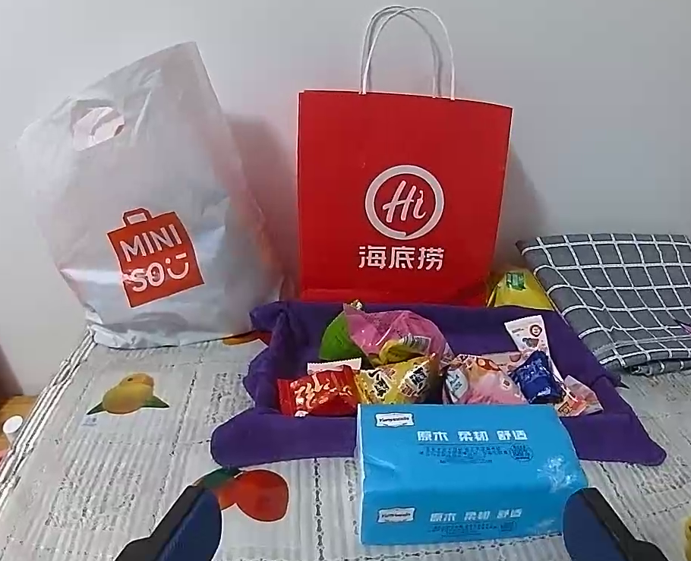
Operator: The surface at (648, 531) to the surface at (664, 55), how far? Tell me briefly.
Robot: Just about 65.2 centimeters.
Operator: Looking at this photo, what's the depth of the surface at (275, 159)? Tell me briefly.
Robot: 57.7 centimeters, roughly.
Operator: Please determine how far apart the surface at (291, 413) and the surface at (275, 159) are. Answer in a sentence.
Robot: It's about 33.6 centimeters.
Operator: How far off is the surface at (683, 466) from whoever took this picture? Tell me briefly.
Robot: Roughly 32.7 centimeters from the viewpoint.
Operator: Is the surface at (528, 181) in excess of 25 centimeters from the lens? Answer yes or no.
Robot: Yes
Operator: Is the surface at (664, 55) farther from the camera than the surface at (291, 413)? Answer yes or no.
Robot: Yes
